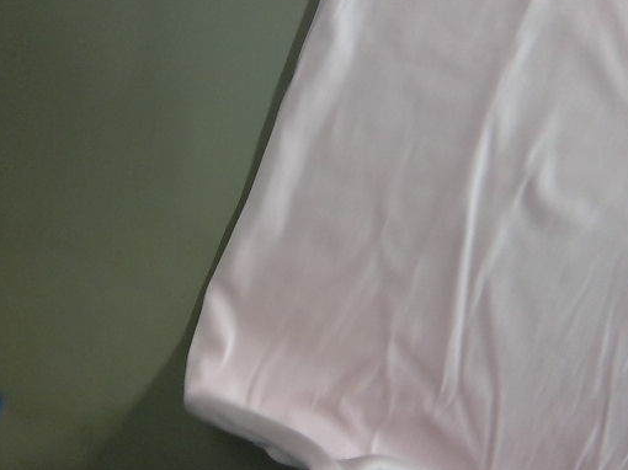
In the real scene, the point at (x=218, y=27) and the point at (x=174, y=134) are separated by 0.053 m, point to point.
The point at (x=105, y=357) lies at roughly 0.248 m from the camera.
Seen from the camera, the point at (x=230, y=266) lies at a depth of 0.259 m.
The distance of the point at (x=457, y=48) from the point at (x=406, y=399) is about 0.173 m.
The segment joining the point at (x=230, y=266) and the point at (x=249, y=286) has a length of 0.013 m.
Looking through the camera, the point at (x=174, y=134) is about 0.253 m away.
